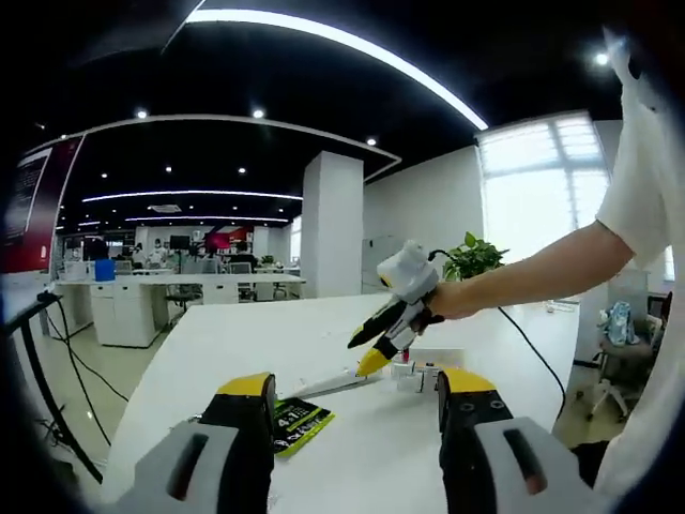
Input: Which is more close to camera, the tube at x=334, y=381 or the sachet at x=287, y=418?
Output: the sachet
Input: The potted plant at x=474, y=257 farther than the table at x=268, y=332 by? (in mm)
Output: 400 mm
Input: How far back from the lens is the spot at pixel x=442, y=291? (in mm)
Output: 299 mm
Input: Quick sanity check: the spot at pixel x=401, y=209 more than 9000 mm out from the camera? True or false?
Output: false
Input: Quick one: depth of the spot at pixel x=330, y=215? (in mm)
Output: 2973 mm
